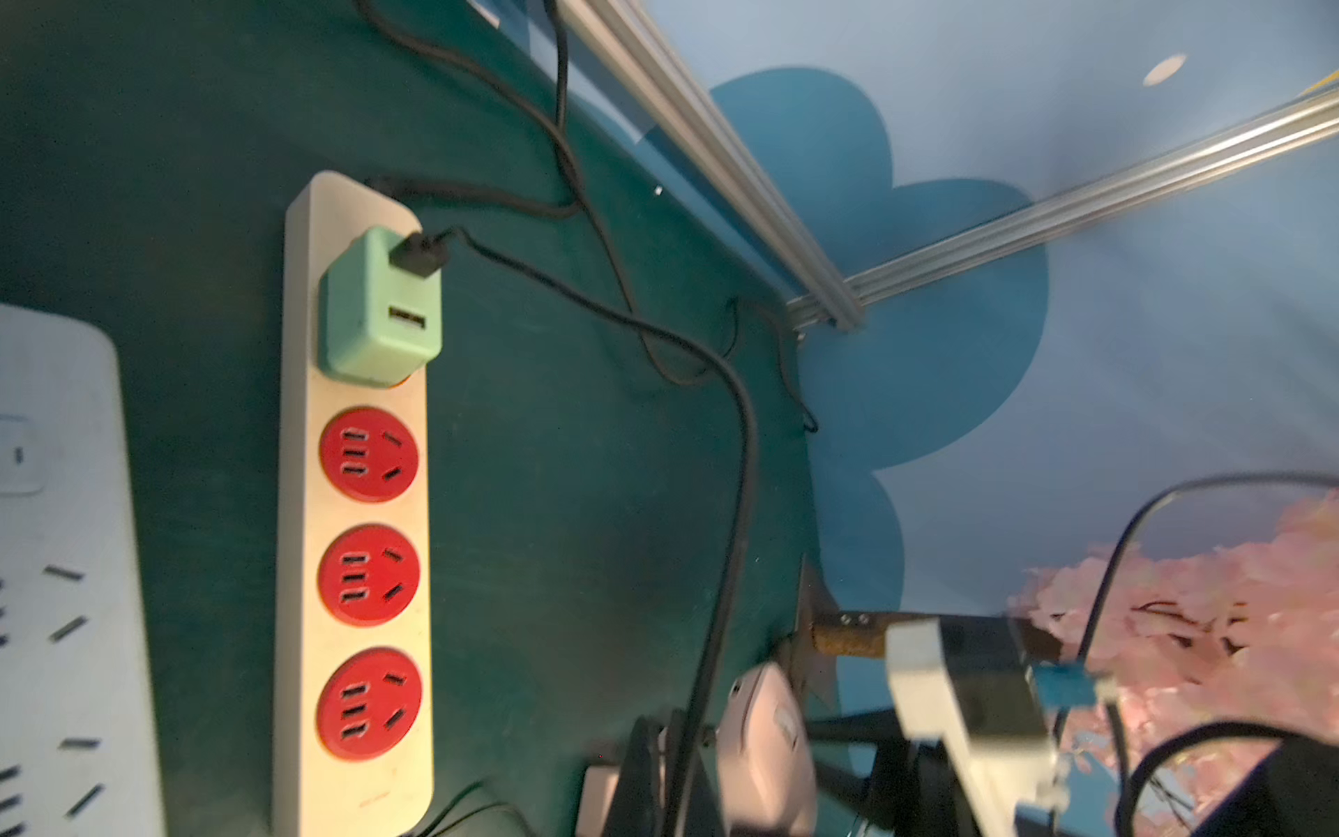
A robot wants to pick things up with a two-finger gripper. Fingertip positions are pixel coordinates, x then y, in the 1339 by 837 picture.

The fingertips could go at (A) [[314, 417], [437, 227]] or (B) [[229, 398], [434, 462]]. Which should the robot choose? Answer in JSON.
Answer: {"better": "A", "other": "misses"}

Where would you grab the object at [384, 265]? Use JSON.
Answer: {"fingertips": [[298, 284], [447, 333]]}

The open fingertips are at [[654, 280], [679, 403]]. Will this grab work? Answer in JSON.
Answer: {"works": true}

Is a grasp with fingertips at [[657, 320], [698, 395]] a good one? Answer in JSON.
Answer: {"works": true}

